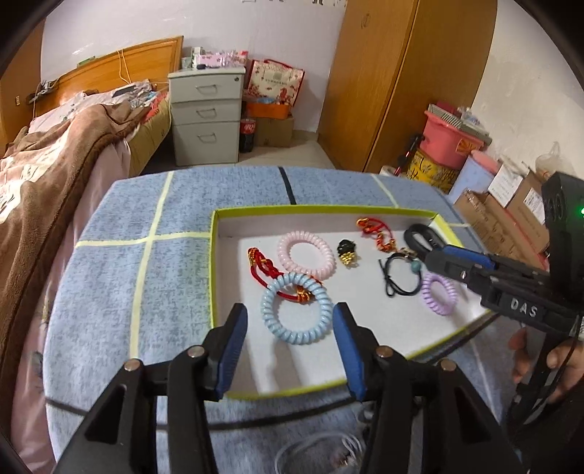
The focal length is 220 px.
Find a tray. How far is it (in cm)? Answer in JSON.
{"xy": [272, 367], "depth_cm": 14.1}
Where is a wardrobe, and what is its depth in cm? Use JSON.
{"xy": [364, 119], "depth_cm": 95.4}
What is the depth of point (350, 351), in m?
0.08
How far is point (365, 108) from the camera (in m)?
0.93
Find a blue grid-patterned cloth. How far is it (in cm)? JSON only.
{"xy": [132, 295], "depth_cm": 15.3}
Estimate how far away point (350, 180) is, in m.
0.32
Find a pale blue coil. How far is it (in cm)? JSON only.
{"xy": [299, 338], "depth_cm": 15.4}
